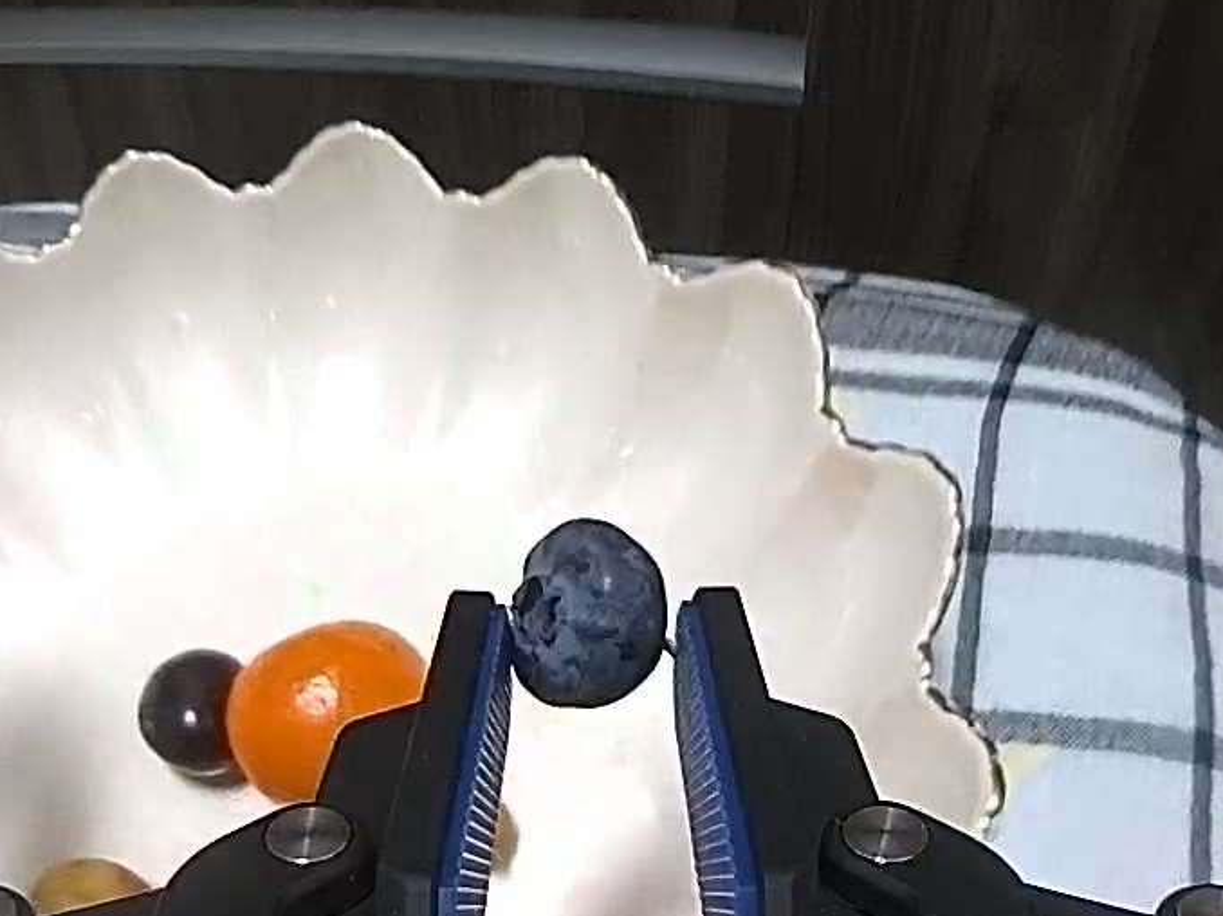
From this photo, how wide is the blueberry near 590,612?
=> 1.7 cm
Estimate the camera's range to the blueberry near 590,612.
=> 11.5 cm
